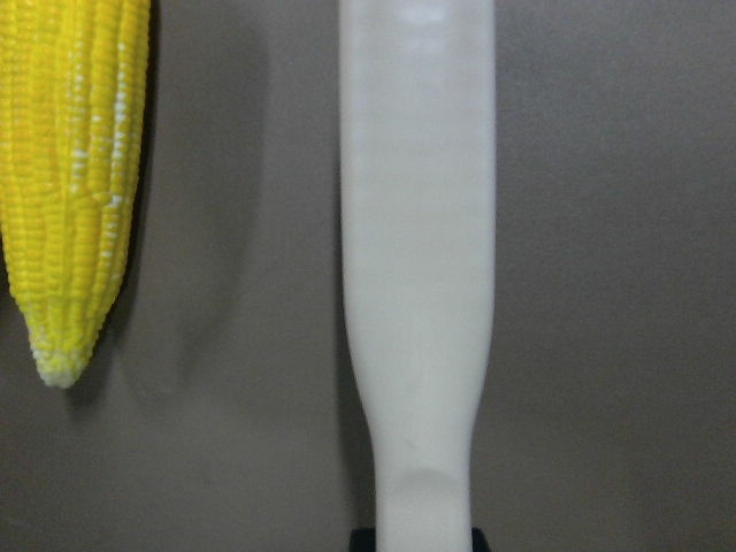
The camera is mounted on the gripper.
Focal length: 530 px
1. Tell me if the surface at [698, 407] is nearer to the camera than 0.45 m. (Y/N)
Y
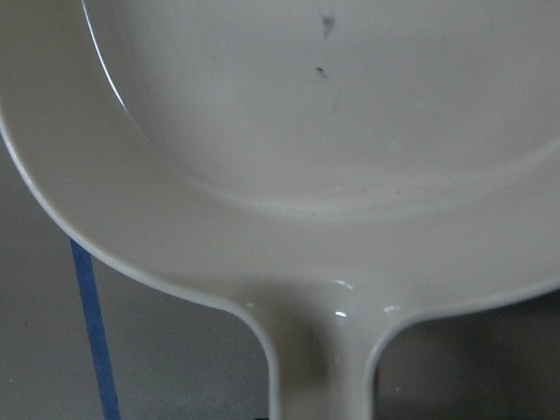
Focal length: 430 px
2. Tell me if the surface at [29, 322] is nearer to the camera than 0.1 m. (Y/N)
N
